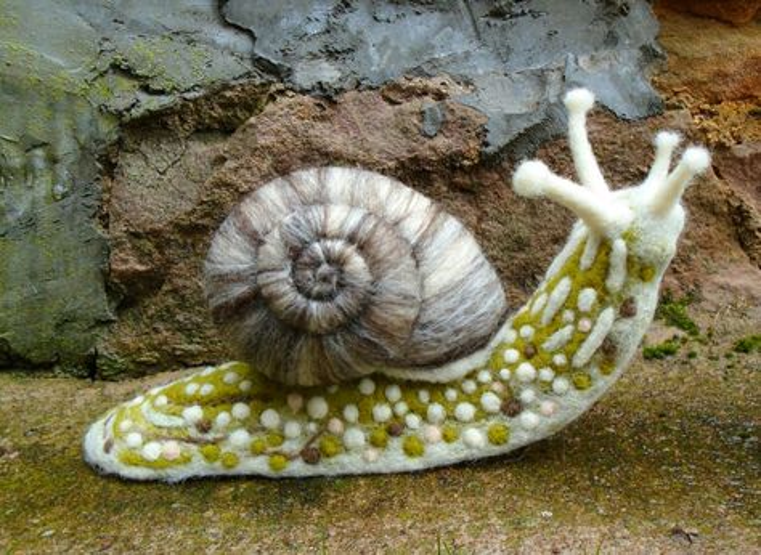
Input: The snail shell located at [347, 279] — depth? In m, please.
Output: 0.500
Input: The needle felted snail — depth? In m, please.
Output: 0.507
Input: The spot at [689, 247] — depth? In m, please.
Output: 0.665
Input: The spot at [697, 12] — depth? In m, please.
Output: 0.674
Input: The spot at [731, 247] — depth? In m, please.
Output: 0.670
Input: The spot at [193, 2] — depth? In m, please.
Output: 0.632
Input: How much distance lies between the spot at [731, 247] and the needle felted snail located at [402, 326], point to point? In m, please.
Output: 0.224
